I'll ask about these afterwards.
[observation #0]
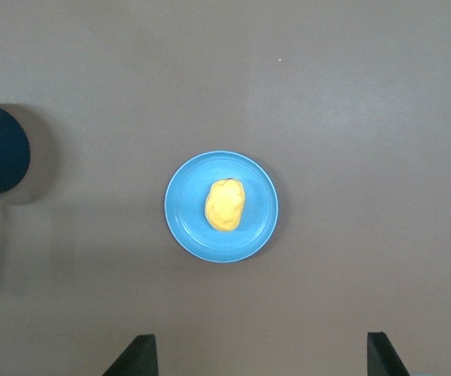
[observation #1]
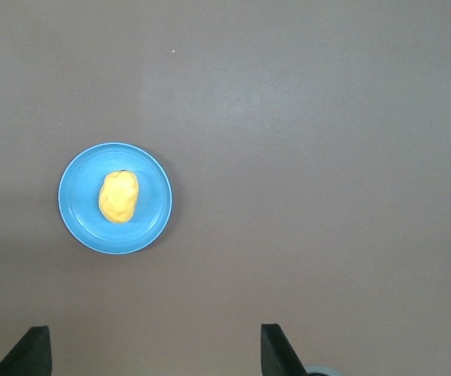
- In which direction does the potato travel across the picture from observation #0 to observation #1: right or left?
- left
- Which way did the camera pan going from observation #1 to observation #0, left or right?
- left
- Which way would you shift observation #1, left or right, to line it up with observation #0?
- right
